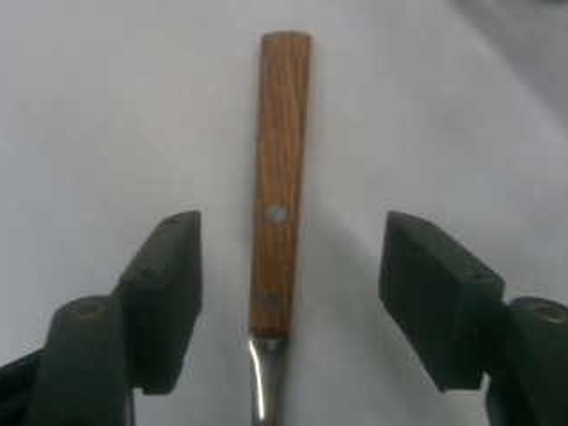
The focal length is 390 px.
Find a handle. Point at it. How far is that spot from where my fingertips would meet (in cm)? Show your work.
Where the fingertips would meet: pixel (287, 235), depth ≈ 11.2 cm
Handle: pixel (281, 178), depth ≈ 12.2 cm
Forward = object depth − fingertip depth = 12.2 − 11.2 = 1.0 cm
Right of the fingertips ≈ -0.1 cm
Down from the fingertips ≈ -1.7 cm
Straight-line distance = √(forward² + right² + down²) = √(1.0² + (-0.1)² + (-1.7)²) = 2.0 cm
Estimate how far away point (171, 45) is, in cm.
14.1
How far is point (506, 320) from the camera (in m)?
0.066
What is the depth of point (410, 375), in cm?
12.6
